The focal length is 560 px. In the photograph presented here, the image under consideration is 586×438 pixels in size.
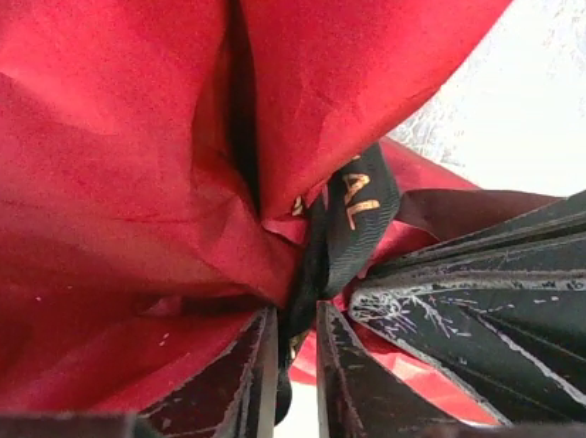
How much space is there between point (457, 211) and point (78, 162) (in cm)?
10.0

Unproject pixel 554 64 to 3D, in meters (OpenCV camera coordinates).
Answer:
(0.120, -0.071, 0.255)

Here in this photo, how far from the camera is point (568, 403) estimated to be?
0.126m

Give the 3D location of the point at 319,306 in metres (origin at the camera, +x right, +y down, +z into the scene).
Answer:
(0.007, 0.022, 0.140)

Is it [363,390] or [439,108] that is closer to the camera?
[363,390]

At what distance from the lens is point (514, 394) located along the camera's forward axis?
0.137 m

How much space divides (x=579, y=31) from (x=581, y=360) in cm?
19.7

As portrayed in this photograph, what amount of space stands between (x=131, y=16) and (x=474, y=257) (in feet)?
0.303

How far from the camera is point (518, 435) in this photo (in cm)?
3.3

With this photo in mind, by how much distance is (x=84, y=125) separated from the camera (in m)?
0.106

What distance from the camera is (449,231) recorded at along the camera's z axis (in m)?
0.152

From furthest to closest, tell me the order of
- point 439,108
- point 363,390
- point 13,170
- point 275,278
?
point 439,108 > point 275,278 > point 13,170 > point 363,390

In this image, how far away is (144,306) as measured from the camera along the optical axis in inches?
5.83

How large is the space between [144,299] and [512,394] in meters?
0.098

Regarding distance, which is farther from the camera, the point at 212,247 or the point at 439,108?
the point at 439,108

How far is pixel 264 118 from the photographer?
0.121 meters

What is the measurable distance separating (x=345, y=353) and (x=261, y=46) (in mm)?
62

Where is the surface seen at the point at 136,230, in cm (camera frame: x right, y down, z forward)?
(-3.4, 0.3, 12.0)

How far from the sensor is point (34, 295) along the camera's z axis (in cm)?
13.6

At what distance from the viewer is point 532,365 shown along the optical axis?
12.8 centimetres

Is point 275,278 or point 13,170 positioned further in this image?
point 275,278

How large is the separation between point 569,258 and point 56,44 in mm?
107

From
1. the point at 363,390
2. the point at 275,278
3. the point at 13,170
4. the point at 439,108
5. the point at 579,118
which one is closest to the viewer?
the point at 363,390
